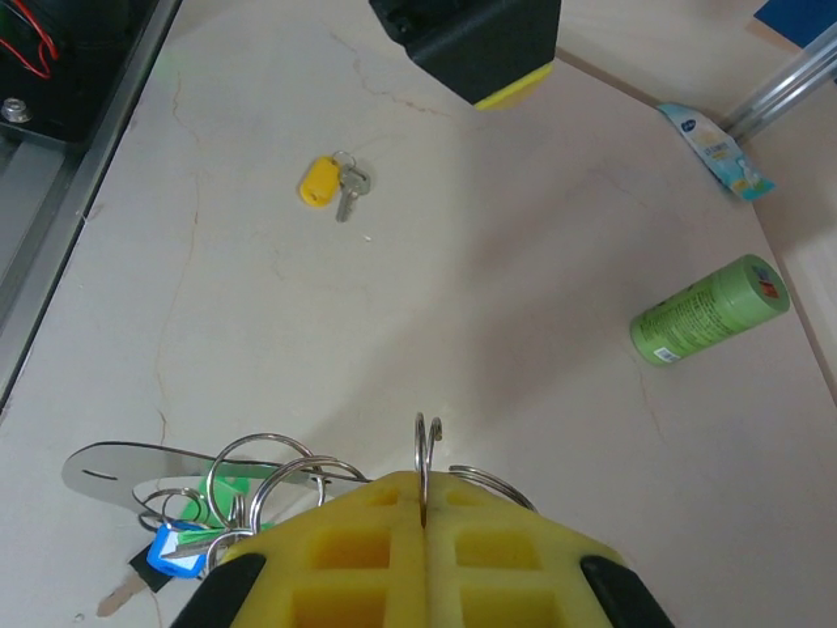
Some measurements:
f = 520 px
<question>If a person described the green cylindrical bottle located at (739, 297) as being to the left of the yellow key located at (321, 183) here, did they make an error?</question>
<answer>Yes</answer>
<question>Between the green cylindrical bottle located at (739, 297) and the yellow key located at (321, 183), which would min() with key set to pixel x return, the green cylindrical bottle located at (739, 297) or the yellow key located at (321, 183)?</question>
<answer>The yellow key</answer>
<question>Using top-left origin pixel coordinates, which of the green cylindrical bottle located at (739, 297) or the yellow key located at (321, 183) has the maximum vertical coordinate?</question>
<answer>The green cylindrical bottle</answer>
